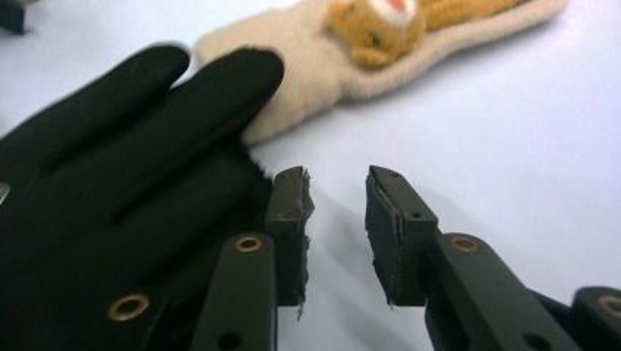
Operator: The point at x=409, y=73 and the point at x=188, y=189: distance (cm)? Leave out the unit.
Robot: 10.8
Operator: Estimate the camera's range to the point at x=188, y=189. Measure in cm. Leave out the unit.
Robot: 11.2
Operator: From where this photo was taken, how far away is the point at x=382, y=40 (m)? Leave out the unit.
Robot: 0.141
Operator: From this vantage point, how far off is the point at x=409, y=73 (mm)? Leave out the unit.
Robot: 146
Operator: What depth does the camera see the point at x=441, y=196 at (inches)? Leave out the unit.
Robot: 5.1
